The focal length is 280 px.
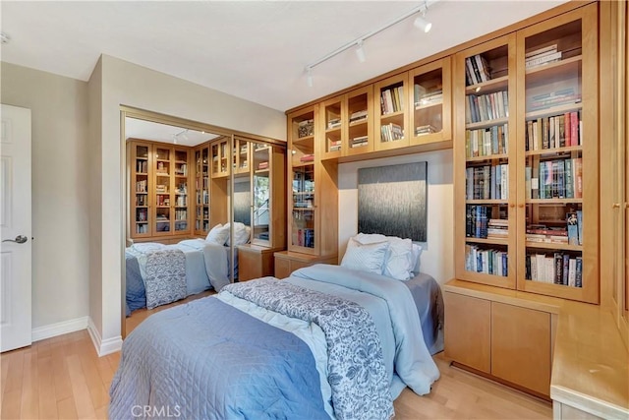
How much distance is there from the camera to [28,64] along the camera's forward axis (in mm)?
2545

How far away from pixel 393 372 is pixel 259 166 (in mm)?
2708

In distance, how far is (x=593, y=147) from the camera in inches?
68.7

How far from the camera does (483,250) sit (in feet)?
7.38

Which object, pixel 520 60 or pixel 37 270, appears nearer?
pixel 520 60

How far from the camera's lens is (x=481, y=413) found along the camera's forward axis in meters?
1.72

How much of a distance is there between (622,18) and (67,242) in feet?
14.1

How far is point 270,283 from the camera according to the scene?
222 centimetres

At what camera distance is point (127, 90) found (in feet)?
8.18

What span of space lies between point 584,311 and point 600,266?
368mm

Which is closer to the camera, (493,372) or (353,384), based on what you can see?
(353,384)

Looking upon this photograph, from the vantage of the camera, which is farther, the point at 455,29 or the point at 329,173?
the point at 329,173

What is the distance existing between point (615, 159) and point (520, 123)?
677 mm

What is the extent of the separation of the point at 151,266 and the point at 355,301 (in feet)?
7.12

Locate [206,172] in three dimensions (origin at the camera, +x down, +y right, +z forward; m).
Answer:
(-0.43, -1.24, 3.23)

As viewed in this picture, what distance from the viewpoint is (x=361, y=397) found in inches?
59.5

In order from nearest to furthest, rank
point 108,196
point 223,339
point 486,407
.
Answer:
point 223,339
point 486,407
point 108,196

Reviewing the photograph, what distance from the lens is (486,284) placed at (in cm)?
217

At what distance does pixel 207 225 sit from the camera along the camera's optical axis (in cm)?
323

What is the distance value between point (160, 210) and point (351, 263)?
2.05 m

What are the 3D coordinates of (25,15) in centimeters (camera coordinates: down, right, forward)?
(-131, -195, 189)

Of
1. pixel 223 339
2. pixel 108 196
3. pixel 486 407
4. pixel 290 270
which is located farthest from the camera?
pixel 290 270

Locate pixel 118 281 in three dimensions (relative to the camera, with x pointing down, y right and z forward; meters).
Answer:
(0.63, -1.72, 2.46)
